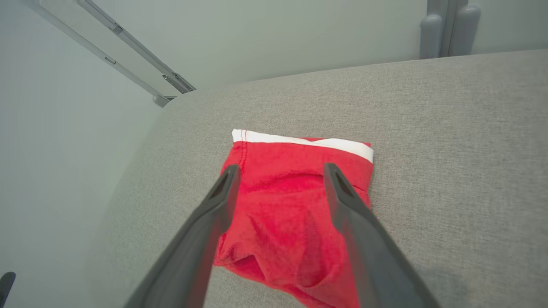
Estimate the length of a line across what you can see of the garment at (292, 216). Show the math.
Real size ≈ 13.9 cm
Opposite edges: (286, 292), (300, 137)
Apparent size = √((300 − 286)² + (292 − 137)²) = 156 px
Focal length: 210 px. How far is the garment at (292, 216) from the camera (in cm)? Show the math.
Depth = focal length × real size / apparent size = 210 × 13.9 / 156 = 18.7 cm
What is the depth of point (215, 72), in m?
0.861
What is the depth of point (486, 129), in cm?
19.4
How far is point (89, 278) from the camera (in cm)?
39.1
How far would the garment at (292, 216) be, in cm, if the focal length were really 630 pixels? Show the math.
Depth = focal length × real size / apparent size = 630 × 13.9 / 156 = 56.1 cm
